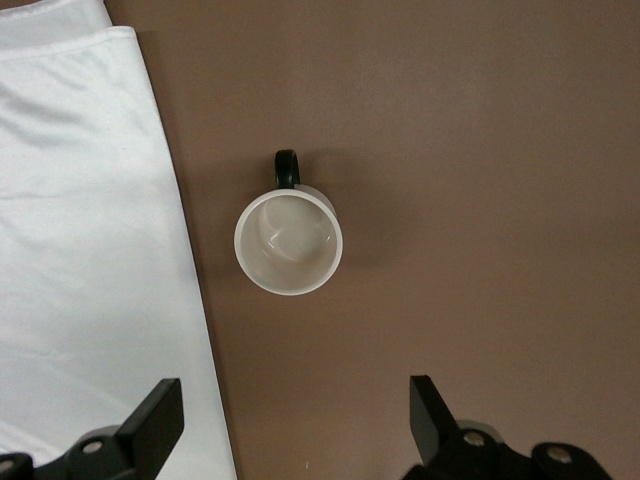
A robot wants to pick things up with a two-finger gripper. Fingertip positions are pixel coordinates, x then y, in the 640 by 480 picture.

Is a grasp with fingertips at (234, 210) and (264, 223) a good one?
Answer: Yes

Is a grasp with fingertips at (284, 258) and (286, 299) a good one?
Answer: Yes

